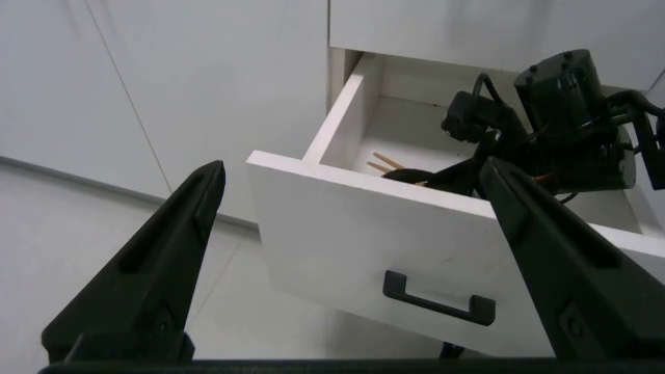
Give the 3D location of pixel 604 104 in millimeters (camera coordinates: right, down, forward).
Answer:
(205, -66, 255)

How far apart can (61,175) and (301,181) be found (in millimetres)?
1001

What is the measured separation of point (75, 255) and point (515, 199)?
38.50 inches

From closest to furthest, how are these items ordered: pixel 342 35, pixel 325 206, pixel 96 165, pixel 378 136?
pixel 325 206, pixel 342 35, pixel 378 136, pixel 96 165

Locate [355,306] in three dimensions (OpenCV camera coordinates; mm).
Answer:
(29, 137, 408)

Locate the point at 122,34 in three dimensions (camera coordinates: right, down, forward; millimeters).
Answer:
(-329, -247, 531)

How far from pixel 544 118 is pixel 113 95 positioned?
2.232ft

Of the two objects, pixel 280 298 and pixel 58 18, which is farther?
pixel 280 298

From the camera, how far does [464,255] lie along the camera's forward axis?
11.47 inches

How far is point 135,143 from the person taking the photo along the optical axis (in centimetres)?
69.6

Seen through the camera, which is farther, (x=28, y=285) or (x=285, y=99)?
(x=28, y=285)

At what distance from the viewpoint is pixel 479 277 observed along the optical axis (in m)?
0.306

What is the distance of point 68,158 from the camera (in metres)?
0.805

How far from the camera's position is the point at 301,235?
339 mm

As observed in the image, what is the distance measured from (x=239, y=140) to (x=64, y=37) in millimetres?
331

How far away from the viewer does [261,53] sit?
0.484m

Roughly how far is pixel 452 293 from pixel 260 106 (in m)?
0.393

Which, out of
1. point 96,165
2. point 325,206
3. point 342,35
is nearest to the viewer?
point 325,206

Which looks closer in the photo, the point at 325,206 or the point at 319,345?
the point at 325,206

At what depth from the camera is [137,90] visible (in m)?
0.599

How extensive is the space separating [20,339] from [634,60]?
1.100 m

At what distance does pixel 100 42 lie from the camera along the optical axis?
1.815 feet

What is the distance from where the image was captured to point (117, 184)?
81.3 cm
